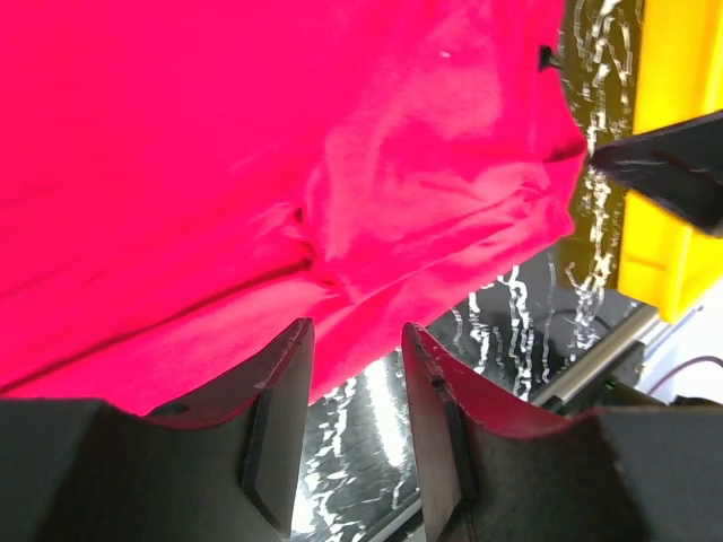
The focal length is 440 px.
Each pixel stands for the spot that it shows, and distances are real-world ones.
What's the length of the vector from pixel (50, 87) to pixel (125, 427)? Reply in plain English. Approximately 16.6cm.
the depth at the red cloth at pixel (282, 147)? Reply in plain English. 20.7cm.
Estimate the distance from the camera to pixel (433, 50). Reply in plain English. Somewhere near 23.9cm.
